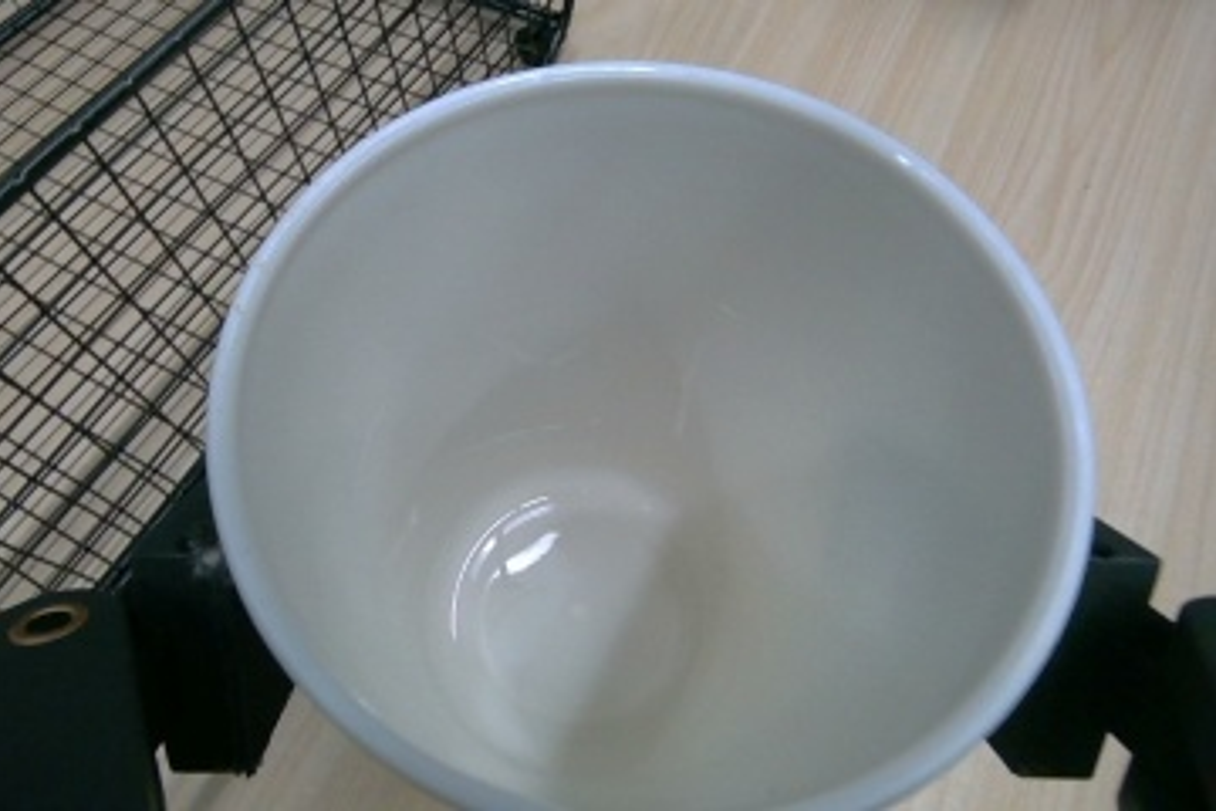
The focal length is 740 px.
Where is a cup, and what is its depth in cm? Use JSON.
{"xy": [646, 440], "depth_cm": 11.4}
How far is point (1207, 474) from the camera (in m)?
0.198
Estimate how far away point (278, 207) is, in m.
0.249
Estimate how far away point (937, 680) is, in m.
0.054
